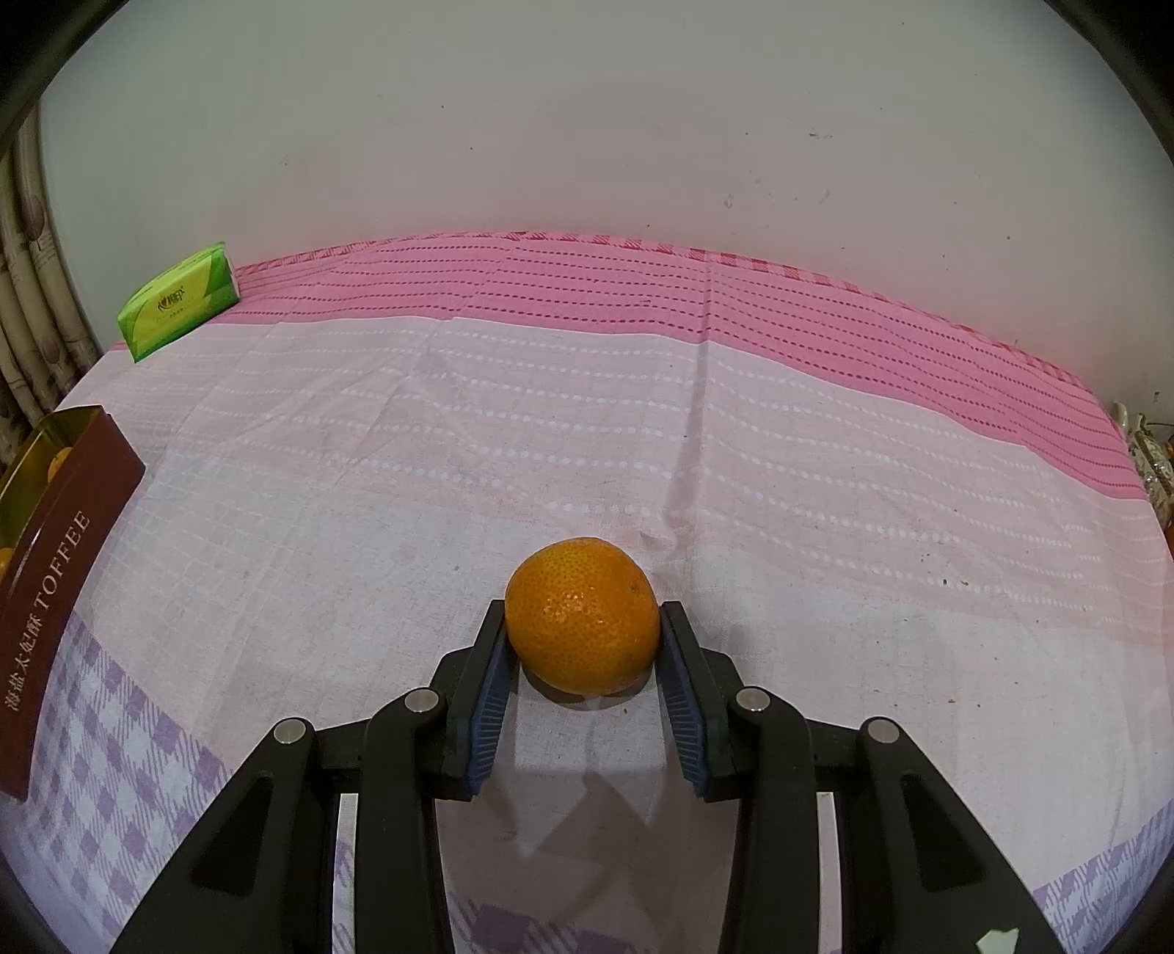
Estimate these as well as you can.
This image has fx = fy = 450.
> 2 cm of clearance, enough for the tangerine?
nope
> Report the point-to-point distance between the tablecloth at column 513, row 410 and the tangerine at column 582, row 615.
~11.4 cm
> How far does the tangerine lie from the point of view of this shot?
~9.5 cm
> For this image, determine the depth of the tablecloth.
~18.6 cm
